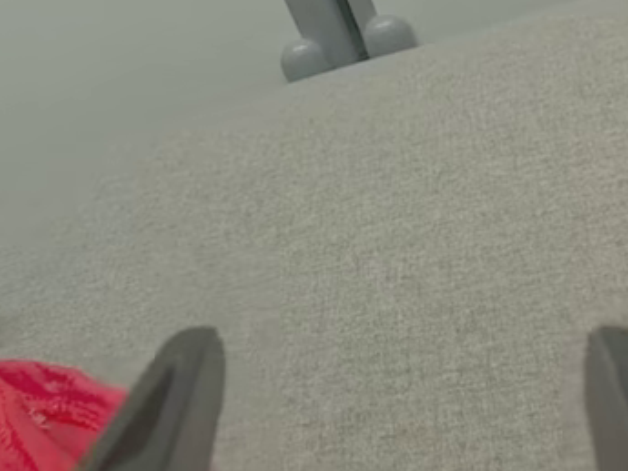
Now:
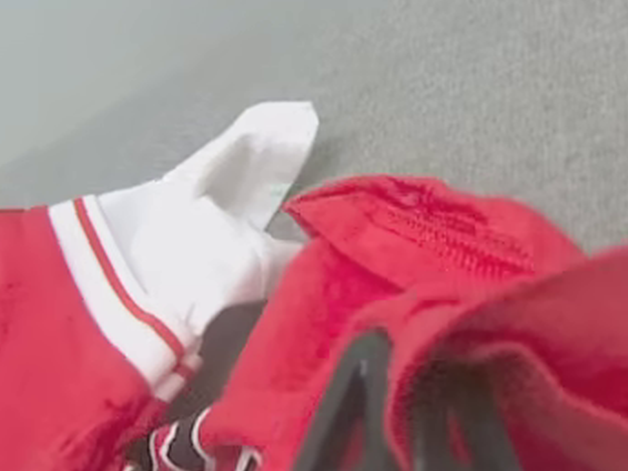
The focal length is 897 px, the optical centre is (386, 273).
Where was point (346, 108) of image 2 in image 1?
[15, 287]
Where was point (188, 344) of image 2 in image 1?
out of view
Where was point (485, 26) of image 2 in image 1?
[159, 231]
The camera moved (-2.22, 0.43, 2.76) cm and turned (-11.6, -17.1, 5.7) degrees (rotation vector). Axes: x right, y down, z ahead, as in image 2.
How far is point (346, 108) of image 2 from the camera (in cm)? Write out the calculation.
Match in image 1: (15, 287)
Lens distortion: small
Corrected for the turn = (15, 287) rotated by (11.6, 17.1, -5.7) degrees = (293, 130)
Shift in x = 293 - 346 = -53 px
Pixels from centre = 293 - 386 = -93 px
Depth = (focal length * move right - pixels from centre * move ahead) / shift = (897 * (-2.22) - (-93) * 2.76) / (-53) = (-1991.34 - (-256.68)) / (-53) = -1734.66 / (-53) = 32.7 cm
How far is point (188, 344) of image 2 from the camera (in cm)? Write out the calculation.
Match in image 1: out of view, so can't triangulate
Depth ~ 25.3 cm
